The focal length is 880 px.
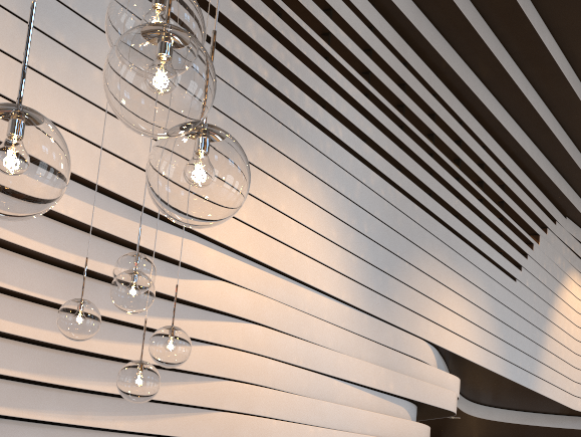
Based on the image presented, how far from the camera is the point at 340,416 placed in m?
5.71

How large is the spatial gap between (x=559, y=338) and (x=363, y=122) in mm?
5210

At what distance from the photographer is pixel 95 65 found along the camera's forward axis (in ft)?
14.1

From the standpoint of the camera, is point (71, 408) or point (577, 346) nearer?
point (71, 408)

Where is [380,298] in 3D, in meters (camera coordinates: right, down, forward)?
(0.67, 0.59, 6.54)

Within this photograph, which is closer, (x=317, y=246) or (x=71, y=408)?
(x=71, y=408)

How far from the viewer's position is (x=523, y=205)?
976cm

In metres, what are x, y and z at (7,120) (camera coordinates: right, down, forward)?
(-0.39, -0.13, 1.28)

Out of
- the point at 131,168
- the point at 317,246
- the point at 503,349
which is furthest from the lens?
the point at 503,349

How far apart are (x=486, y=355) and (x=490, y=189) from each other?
1.68 meters

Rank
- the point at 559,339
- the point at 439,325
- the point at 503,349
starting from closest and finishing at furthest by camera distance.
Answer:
1. the point at 439,325
2. the point at 503,349
3. the point at 559,339

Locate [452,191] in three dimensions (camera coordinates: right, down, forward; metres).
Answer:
(1.45, -0.24, 8.01)

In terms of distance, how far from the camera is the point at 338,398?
587 cm

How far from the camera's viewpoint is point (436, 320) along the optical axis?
24.2 ft

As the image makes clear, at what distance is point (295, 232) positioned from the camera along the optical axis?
5616 millimetres

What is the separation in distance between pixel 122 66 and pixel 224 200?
25 centimetres

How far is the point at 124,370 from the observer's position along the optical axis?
339 centimetres

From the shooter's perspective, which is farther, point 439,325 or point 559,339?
point 559,339

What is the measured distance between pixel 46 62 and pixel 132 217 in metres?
0.83

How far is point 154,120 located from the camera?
135 centimetres

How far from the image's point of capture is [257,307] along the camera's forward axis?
17.1ft

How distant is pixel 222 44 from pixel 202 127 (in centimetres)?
380

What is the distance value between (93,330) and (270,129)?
2.33 metres
